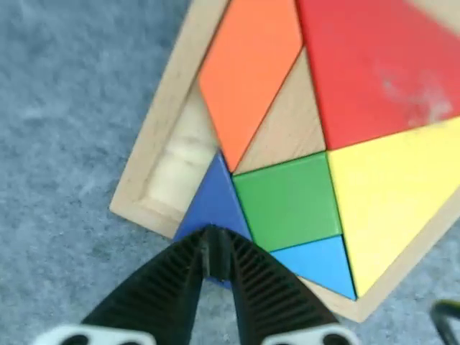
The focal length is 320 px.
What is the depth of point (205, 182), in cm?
12.0
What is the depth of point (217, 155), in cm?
11.6
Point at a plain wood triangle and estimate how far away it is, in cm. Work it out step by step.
Location: (290, 133)
Edges: (269, 110), (323, 140)
Size in the image = √((323 − 269)² + (140 − 110)²) = 62 px
Physical size ≈ 2.2 cm
Distance = focal length × physical size ÷ size in the image = 320 × 2.2 ÷ 62 = 11.4 cm
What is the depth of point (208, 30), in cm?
10.0
